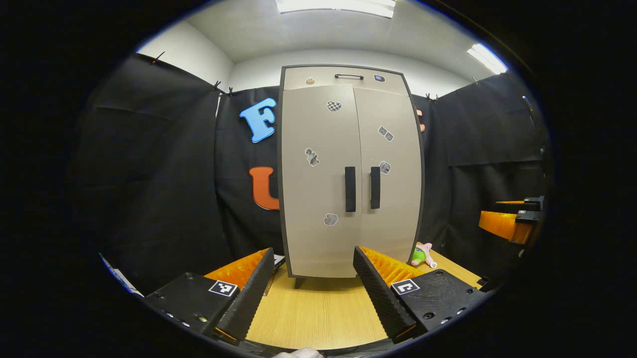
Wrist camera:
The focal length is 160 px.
Question: Is the beige shoe cabinet at (318, 124) less than 30 in from the camera?
Answer: yep

Question: What's the distance to the point at (278, 74) from the camera position?
Answer: 39.9 in

Question: Along the viewing direction, how far away is the point at (419, 95)?
Answer: 36.4 in

Question: Work out how far the point at (246, 173) is from the camera's viewpoint.
Answer: 38.2 in

Question: How far is the point at (357, 201) from the beige shoe cabinet at (318, 124)?
Answer: 11.3 in

Question: Taking the point at (357, 201) as the closer one, how much farther is the point at (247, 74)?
Answer: 22.1 in

Question: Find the distance between the point at (296, 157) and the camera.
Answer: 18.4 in

